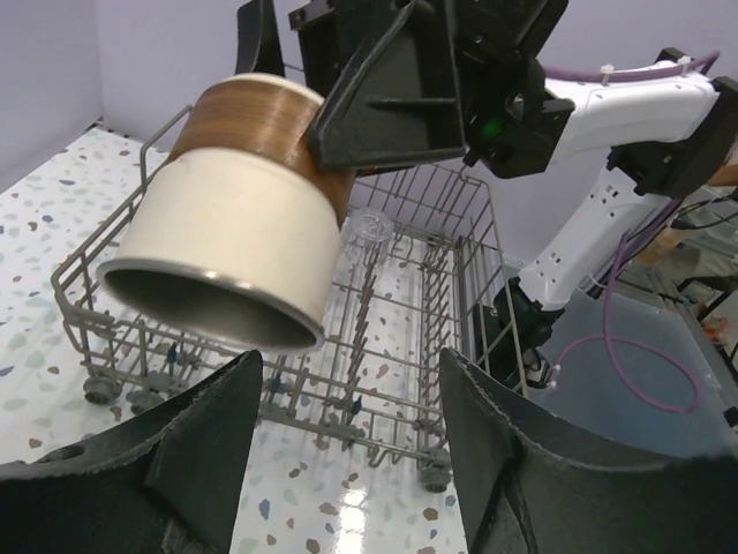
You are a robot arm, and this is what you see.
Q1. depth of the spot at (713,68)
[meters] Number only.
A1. 0.669

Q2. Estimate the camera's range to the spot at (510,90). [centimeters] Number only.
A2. 29.7

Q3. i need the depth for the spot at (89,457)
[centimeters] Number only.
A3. 6.8

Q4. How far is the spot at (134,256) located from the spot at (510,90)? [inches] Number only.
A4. 10.3

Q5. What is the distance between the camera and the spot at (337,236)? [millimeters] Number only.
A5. 161

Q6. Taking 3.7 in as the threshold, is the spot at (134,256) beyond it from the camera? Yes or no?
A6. yes

